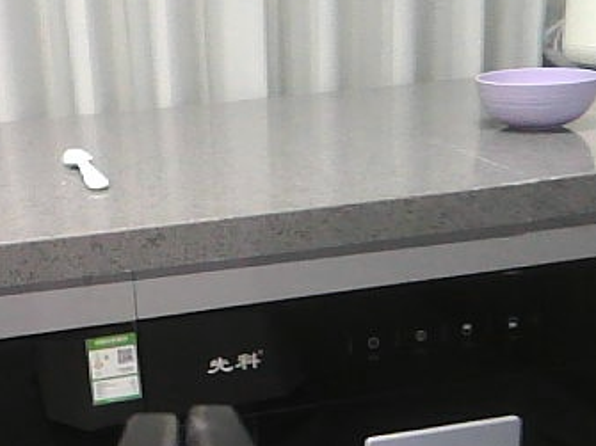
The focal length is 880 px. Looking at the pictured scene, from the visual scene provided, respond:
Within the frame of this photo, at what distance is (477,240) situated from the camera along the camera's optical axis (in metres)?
0.833

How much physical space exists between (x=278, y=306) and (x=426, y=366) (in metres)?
0.163

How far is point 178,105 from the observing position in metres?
1.341

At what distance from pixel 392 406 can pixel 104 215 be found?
33.1 centimetres

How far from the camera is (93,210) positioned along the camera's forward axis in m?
0.778

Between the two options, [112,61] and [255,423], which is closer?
[255,423]

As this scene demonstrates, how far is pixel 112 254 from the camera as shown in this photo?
0.720m

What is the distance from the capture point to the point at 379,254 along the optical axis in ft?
2.649

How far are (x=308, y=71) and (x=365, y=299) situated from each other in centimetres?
67.3

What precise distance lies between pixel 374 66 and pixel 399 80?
0.046m

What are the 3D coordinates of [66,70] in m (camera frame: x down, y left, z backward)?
(-0.232, 0.347, -1.305)

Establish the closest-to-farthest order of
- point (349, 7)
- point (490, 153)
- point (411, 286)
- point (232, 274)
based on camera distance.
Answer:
1. point (232, 274)
2. point (411, 286)
3. point (490, 153)
4. point (349, 7)

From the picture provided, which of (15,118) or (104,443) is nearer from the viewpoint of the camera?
(104,443)

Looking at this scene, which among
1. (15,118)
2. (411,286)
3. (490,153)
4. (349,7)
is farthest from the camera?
(349,7)

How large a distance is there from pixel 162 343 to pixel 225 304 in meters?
0.065

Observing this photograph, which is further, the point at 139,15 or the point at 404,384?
the point at 139,15

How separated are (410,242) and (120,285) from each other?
26.4 cm

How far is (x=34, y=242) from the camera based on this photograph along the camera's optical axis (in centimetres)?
69.9

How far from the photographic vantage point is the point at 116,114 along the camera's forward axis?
128.6 centimetres

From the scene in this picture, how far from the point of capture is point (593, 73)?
3.412 feet

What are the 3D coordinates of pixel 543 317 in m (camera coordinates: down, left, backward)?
(0.091, -0.231, -0.881)

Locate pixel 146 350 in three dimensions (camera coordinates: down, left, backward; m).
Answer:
(0.113, 0.132, -0.765)

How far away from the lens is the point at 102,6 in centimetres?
129.2
